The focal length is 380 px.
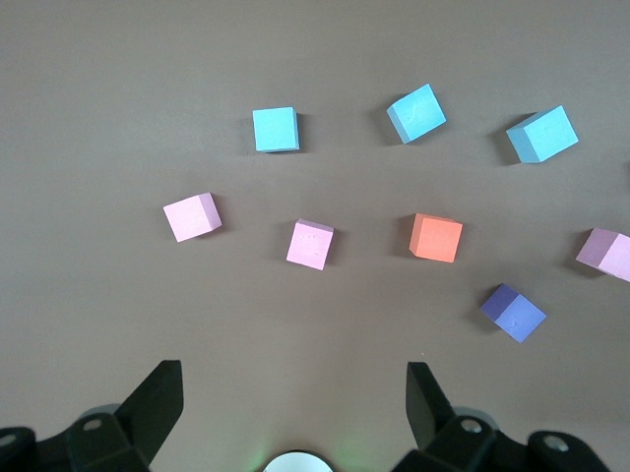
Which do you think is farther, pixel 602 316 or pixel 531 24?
pixel 602 316

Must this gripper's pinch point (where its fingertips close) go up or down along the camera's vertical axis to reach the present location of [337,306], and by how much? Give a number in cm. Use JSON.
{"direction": "down", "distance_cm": 5.5}

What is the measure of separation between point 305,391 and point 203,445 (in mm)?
237

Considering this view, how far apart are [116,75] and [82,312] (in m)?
0.426

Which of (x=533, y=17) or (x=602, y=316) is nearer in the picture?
(x=533, y=17)

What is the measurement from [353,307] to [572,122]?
466 mm

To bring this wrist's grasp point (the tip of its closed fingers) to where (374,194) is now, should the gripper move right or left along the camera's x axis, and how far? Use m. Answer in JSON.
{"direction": "right", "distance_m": 0.105}

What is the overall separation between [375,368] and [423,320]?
0.126m

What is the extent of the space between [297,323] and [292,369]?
3.62 inches

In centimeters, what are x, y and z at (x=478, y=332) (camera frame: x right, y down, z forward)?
(28.6, 16.5, 67.5)

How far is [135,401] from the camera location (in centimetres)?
11.8

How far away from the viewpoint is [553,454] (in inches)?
3.59

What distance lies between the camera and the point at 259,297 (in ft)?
2.237

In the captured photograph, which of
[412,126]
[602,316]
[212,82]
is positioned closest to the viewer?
[412,126]

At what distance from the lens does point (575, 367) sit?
2.223 feet

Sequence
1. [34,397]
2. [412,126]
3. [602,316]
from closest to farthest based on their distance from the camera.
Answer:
[412,126] → [602,316] → [34,397]

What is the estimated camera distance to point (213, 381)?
71.6 centimetres

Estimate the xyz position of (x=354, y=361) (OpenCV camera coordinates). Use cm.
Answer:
(6.7, 22.1, 69.6)

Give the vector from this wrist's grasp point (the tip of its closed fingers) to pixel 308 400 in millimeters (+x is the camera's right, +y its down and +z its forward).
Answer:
(-8, 240, 550)

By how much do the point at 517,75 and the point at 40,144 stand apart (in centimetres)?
79.5

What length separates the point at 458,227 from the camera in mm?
581

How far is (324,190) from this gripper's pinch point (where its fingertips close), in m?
0.499

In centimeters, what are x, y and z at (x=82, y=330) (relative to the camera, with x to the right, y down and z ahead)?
(-44.2, 17.0, 70.9)

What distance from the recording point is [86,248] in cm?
67.9

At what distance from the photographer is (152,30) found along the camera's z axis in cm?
60.7

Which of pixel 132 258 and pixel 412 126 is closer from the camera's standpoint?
pixel 412 126

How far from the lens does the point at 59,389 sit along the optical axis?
73.3cm
